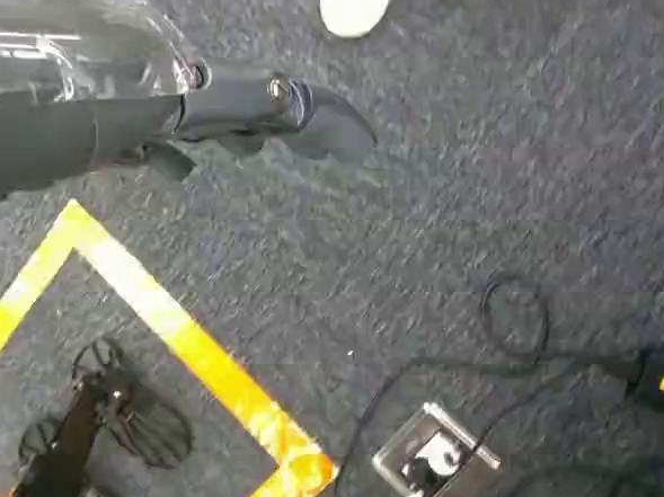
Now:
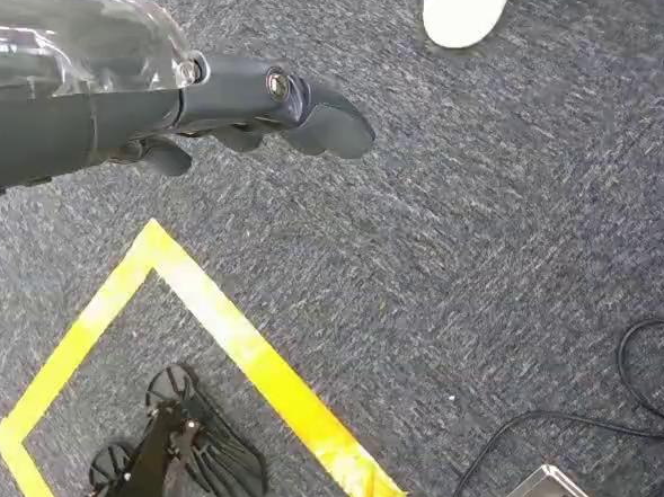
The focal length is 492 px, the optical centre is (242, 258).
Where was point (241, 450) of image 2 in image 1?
[166, 414]
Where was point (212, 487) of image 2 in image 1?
[140, 451]
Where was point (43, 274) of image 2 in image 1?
out of view
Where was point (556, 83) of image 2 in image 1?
[433, 72]
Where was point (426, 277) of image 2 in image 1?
[326, 247]
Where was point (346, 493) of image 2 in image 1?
[261, 444]
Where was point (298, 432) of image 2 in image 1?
[217, 394]
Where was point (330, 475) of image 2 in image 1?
[247, 430]
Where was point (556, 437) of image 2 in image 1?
[434, 380]
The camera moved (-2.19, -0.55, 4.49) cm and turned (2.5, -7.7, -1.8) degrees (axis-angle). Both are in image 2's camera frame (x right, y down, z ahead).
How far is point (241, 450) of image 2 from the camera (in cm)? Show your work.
Same point in image 1: (166, 414)
Lens distortion: small
Corrected for the turn = (166, 414) rotated by (-2.5, 7.7, 1.8) degrees = (227, 434)
Shift in y = 434 - 450 = -16 px
Pixels from centre = 434 - 258 = 176 px
Depth = (focal length * move down - pixels from centre * move ahead) / shift = (492 * (-0.55) - 176 * 4.49) / (-16) = (-270.6 - 790.24) / (-16) = -1060.84 / (-16) = 66.3 cm
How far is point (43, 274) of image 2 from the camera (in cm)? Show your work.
Same point in image 1: out of view, so can't triangulate
Depth ~ 89.0 cm
